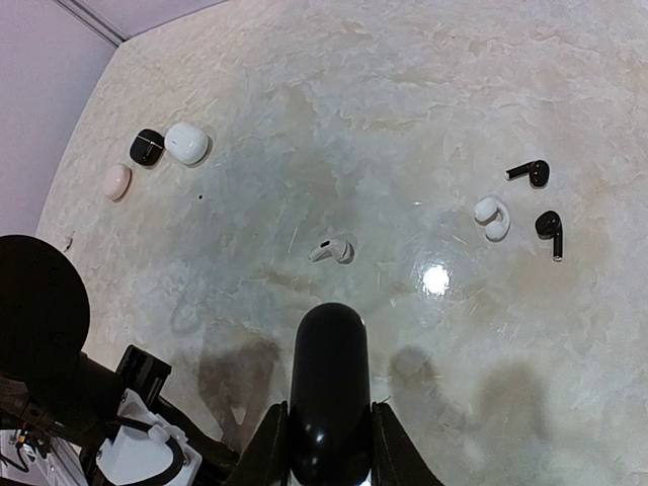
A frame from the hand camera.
Please tell me the depth of point (333, 252) as seen from the camera. Tell me briefly. Looks like 0.245 m.
What's farther from the viewpoint: point (123, 330) or point (64, 403)? Tell me briefly. Point (123, 330) is further.
What distance separates point (581, 164) from the camera? Tell me briefly. The depth is 0.195 m.
Point (535, 198) further away than point (180, 330)? no
